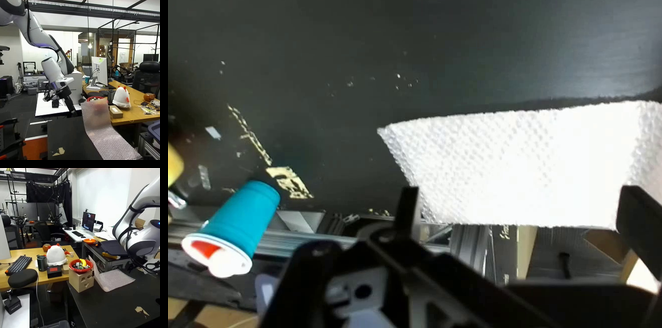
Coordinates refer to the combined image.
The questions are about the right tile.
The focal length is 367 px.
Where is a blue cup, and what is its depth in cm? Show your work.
Pixel: (239, 223)
Edge pixels: (219, 208), (256, 249)
Size in the image = sqrt((256 - 219)^2 + (249 - 208)^2) = 55 px
Physical size: about 8.6 cm
Depth = focal length * physical size / size in the image = 367 * 8.6 / 55 = 57.4 cm
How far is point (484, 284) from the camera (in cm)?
8.5
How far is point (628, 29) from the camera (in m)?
0.326
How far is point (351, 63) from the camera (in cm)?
41.0
